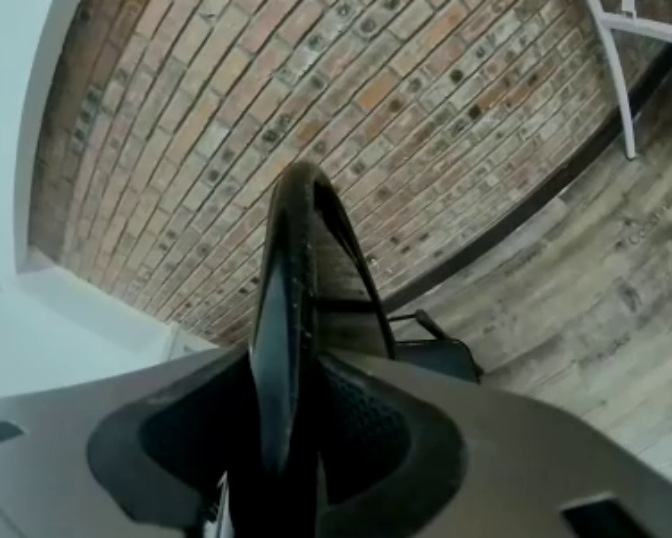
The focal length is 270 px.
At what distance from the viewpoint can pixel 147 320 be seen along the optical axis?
106.3 centimetres

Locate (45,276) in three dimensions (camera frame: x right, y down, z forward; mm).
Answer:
(-1208, 97, 751)

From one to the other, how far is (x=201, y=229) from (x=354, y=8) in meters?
0.73

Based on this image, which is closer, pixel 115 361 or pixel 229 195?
pixel 229 195

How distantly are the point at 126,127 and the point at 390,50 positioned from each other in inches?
27.03

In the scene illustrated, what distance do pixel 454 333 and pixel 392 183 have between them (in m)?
0.55

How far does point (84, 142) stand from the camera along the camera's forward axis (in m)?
0.49

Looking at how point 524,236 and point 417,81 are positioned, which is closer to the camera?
point 417,81

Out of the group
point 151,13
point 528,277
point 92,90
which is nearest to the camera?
point 151,13

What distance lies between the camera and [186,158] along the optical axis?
0.59 meters

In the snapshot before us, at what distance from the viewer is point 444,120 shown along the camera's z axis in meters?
0.61

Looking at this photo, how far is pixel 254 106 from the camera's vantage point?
1.718 feet

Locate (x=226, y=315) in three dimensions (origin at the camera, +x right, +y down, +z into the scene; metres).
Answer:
(-0.461, 0.211, 1.096)

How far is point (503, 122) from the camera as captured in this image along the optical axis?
24.67 inches

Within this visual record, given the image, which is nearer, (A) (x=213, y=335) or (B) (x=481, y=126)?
(B) (x=481, y=126)

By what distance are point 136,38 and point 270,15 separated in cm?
31.8

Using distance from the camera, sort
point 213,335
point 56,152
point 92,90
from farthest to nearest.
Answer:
1. point 213,335
2. point 56,152
3. point 92,90

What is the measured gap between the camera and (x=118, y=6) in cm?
28.4

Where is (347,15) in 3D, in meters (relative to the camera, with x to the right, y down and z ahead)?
(0.050, -0.514, 0.410)

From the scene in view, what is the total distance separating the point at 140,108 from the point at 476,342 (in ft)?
3.87

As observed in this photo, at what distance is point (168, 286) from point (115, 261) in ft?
0.78

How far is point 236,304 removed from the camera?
104.9 centimetres

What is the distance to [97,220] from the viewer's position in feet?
2.23
